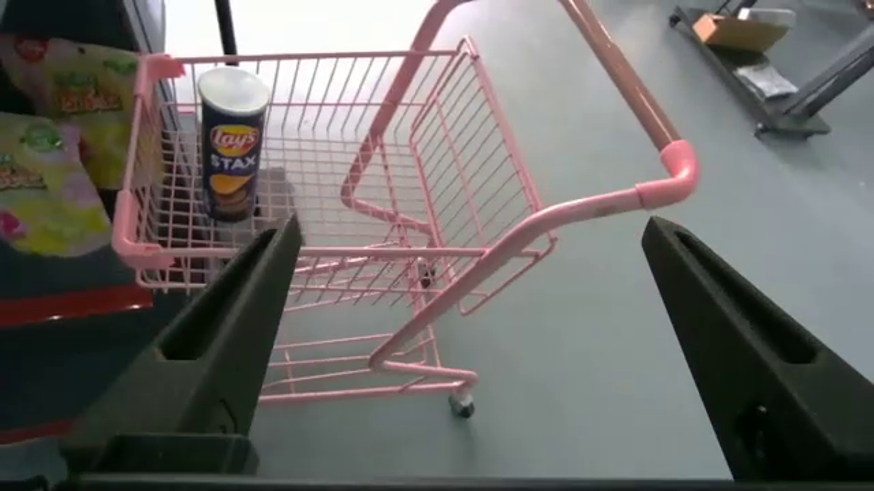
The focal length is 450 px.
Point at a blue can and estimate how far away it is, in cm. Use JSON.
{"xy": [235, 93], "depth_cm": 46.4}
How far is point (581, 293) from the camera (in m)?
1.520
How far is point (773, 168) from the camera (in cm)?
225.0
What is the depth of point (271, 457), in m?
1.024
